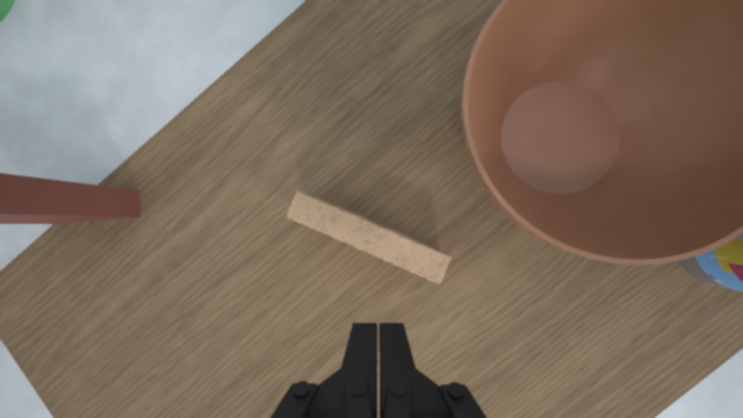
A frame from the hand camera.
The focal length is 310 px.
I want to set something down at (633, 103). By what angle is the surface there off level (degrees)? Approx. 45 deg.
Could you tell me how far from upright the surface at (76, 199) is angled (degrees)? Approx. 0 deg.
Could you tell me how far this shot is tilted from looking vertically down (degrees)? Approx. 5 deg.
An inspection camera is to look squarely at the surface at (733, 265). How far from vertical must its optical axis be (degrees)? Approx. 90 deg.
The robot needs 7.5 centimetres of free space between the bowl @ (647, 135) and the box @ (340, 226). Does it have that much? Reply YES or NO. NO.
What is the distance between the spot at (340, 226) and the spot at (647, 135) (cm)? Approx. 21.3 centimetres.
